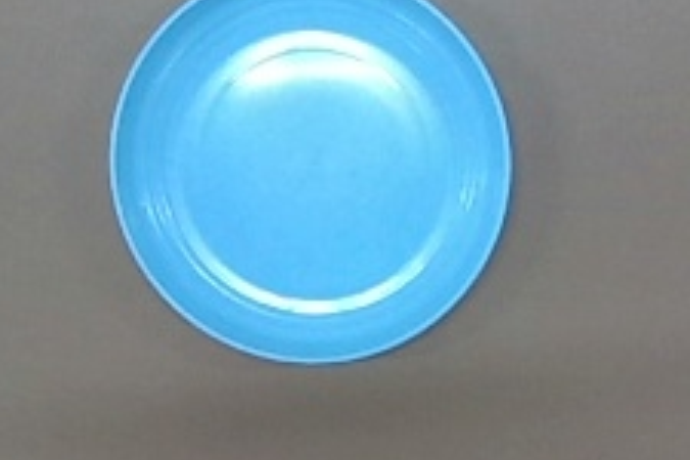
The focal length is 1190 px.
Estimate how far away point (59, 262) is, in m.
0.618
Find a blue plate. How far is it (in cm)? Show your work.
Position in the image: (314, 161)
Edge pixels: (111, 164), (510, 164)
Size in pixels = 510 - 111 = 399 px
Physical size ~ 19.7 cm
Depth = focal length * physical size / size in pixels = 1190 * 19.7 / 399 = 58.8 cm
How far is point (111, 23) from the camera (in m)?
0.596
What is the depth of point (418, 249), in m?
0.612
